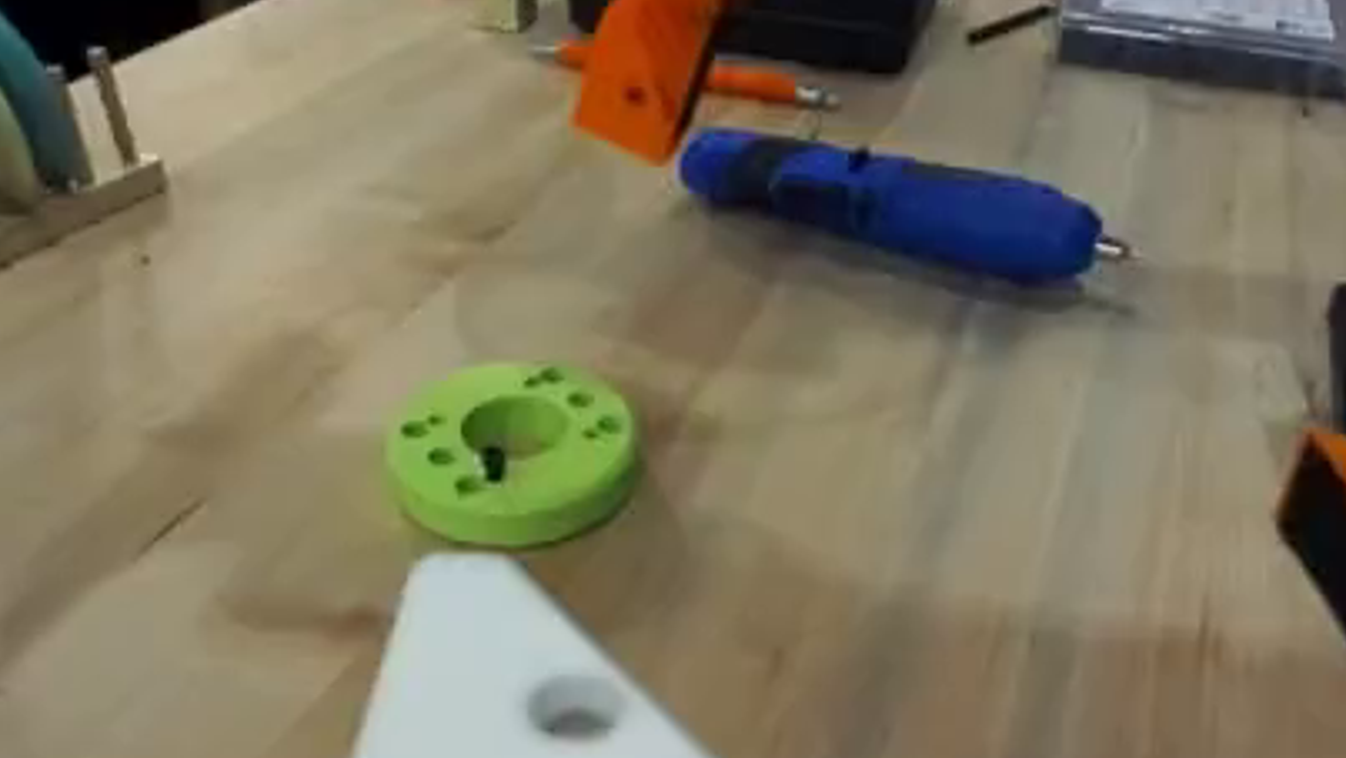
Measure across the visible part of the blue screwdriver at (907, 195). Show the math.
Actual span ≈ 4.3 cm
Opposite edges: (896, 252), (915, 161)
Apparent span = √((915 − 896)² + (252 − 161)²) = 93 px
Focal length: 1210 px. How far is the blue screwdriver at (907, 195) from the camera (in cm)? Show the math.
Depth = focal length × actual span ÷ apparent span = 1210 × 4.3 ÷ 93 = 55.9 cm
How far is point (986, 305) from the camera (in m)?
0.558
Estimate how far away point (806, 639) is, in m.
0.386
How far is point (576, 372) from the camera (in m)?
0.463
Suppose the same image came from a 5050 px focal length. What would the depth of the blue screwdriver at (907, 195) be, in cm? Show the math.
Depth = focal length × actual span ÷ apparent span = 5050 × 4.3 ÷ 93 = 233.5 cm
